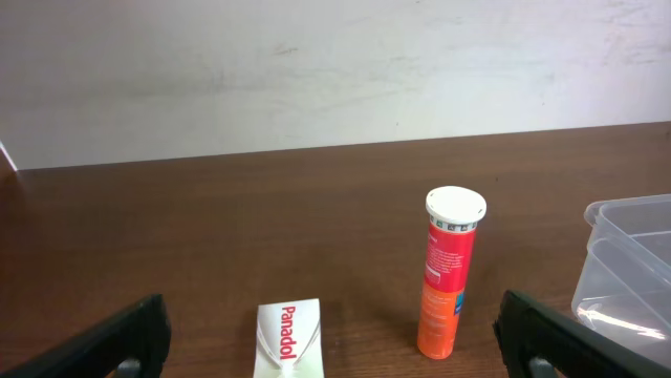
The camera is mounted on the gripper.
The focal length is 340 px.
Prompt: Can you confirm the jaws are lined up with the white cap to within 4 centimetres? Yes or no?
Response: No.

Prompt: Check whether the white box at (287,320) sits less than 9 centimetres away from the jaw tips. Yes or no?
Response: No.

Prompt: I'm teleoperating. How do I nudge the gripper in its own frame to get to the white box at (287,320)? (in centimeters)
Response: Left by 3.7 centimetres, then down by 13.3 centimetres, then forward by 12.0 centimetres.

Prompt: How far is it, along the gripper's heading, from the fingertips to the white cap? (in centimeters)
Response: ~10.6 centimetres.

